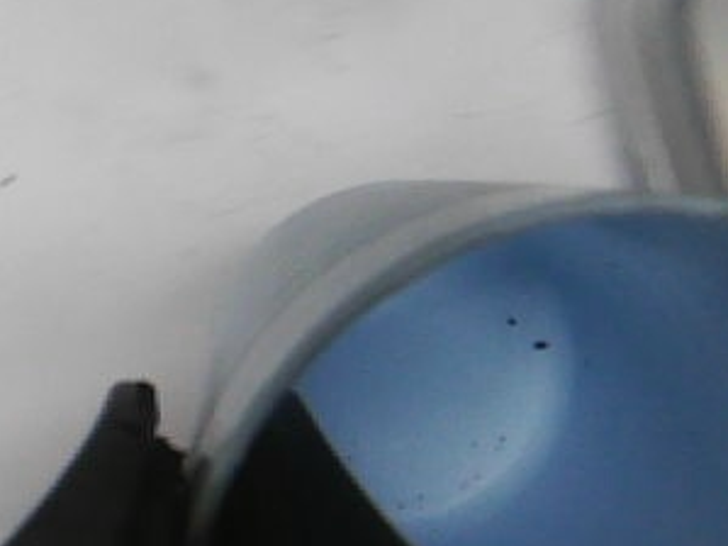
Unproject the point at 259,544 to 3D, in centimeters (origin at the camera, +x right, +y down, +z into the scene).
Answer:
(-0.8, 2.1, 9.4)

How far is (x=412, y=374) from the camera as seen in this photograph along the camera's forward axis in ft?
0.672

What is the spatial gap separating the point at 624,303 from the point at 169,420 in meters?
0.112

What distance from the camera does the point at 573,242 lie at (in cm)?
19.7

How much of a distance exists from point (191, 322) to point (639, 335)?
11.1cm

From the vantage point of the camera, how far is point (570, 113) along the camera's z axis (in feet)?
0.920

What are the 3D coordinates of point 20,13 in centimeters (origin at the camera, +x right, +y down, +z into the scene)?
(-7.9, -6.0, 26.6)

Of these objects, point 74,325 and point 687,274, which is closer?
point 687,274

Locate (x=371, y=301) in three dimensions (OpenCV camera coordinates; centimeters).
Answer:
(0.1, 0.5, 19.6)

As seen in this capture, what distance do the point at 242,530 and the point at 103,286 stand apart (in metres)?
0.174

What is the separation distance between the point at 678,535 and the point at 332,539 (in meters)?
0.099

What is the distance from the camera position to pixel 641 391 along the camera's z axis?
0.626 ft

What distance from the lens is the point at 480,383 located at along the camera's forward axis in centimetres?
20.5

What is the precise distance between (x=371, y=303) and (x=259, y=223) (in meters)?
0.081

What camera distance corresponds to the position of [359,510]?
9.8 cm

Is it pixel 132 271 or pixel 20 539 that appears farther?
pixel 132 271

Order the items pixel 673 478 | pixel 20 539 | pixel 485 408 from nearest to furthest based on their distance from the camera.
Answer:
1. pixel 20 539
2. pixel 673 478
3. pixel 485 408

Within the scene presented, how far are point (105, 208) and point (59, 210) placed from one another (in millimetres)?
11

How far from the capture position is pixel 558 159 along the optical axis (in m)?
0.280

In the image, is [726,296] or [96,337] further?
[96,337]

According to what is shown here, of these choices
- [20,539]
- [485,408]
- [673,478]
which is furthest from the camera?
[485,408]

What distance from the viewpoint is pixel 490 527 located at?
19.9 centimetres

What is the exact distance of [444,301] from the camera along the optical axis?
204mm
